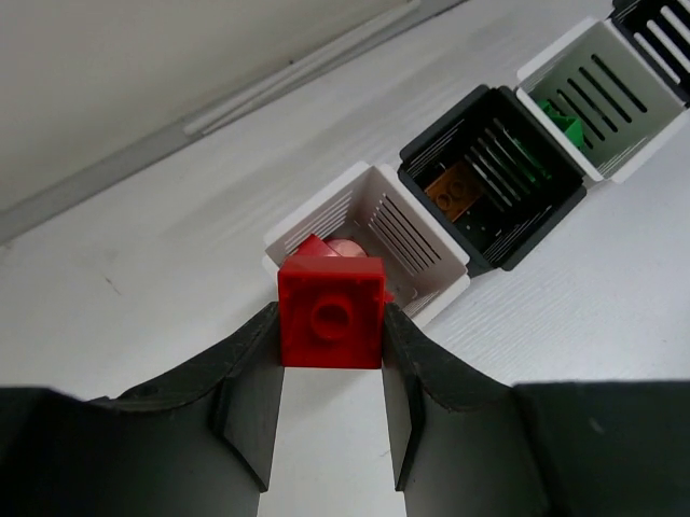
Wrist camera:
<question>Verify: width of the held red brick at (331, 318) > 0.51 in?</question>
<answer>yep</answer>
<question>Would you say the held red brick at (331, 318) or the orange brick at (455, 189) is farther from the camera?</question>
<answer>That would be the orange brick.</answer>
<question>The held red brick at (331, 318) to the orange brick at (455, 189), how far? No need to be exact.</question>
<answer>I get 0.21 m.</answer>
